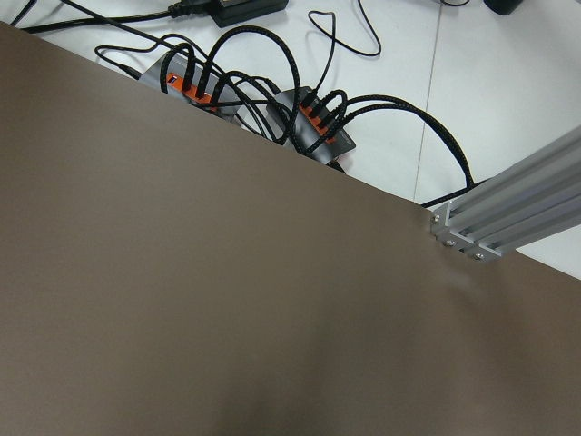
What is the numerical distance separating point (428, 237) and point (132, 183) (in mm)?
268

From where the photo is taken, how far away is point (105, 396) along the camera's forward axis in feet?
0.86

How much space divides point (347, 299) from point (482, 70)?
512 millimetres

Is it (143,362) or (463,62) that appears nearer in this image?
(143,362)

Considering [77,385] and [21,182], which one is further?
[21,182]

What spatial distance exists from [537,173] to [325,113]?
248 millimetres

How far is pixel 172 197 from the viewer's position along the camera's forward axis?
1.081ft

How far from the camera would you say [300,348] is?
31.8 cm

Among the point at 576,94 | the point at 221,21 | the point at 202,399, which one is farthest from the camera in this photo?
the point at 576,94

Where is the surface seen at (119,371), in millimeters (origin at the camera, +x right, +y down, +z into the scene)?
(-110, 97, 270)

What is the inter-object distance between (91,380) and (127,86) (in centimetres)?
23.0

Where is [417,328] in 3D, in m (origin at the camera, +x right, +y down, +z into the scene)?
(0.108, 0.092, 0.361)

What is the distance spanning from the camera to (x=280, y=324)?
32.0 centimetres

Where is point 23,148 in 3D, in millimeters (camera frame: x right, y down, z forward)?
(-193, -52, 304)

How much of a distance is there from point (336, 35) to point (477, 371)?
45.0 centimetres

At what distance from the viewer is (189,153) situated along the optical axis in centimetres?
34.9

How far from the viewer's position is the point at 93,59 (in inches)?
16.98

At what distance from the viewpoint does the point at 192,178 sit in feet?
1.12

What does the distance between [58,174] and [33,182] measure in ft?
0.06

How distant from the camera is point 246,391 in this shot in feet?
0.96

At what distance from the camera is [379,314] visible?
13.90 inches

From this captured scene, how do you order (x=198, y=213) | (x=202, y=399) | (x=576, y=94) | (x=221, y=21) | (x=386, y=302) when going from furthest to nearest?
(x=576, y=94)
(x=221, y=21)
(x=386, y=302)
(x=198, y=213)
(x=202, y=399)

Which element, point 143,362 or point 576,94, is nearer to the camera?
point 143,362
